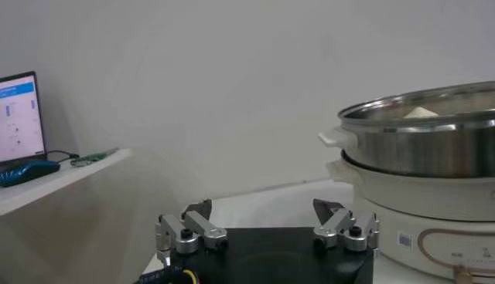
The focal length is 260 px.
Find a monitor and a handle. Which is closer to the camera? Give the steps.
Monitor: at (21, 130), depth ~ 67.5 cm
Handle: at (339, 138), depth ~ 38.2 cm
Comparison: 38.2 < 67.5
Answer: handle
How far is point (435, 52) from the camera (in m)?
0.65
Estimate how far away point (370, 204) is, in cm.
37.9
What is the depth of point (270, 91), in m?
0.70
